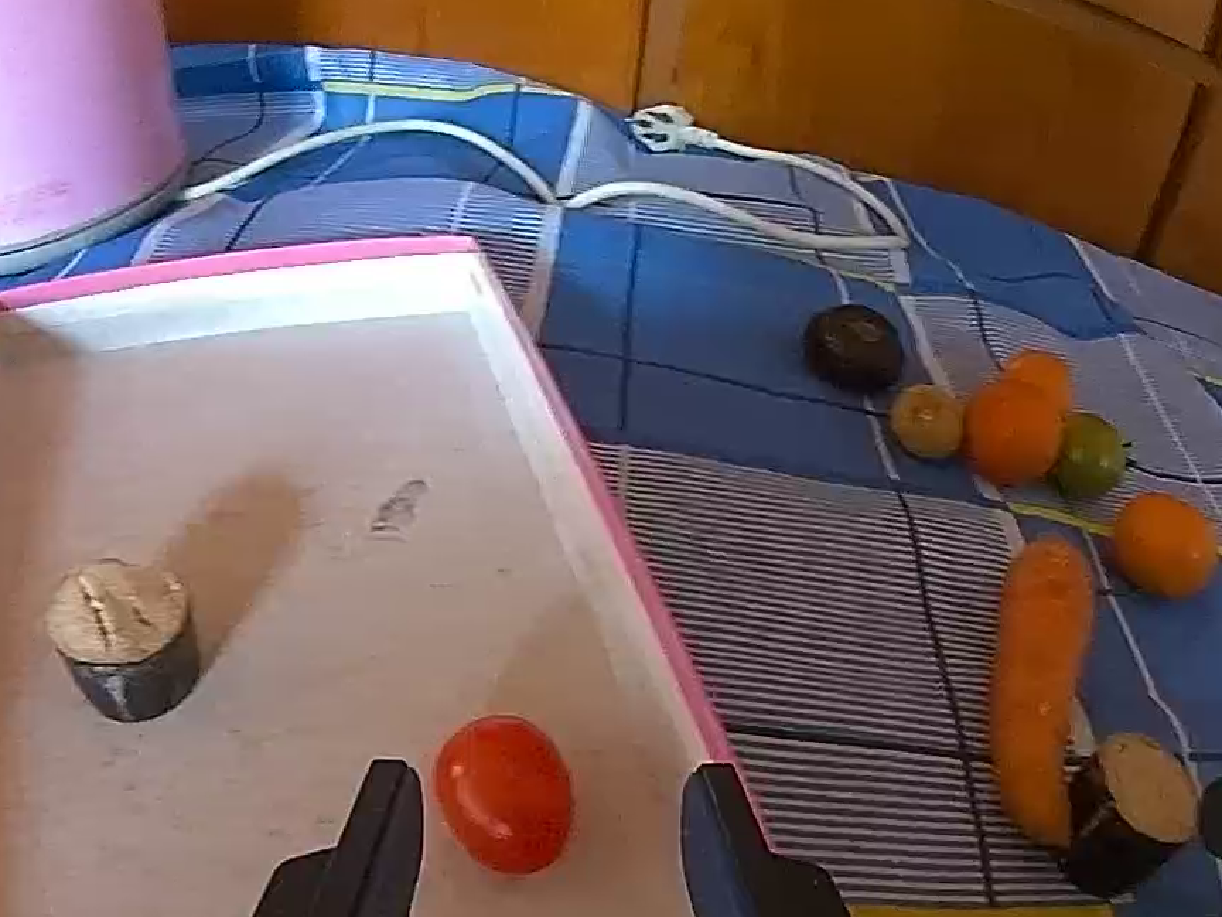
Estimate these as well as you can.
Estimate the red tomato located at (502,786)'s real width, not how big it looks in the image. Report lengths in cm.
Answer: 2.4
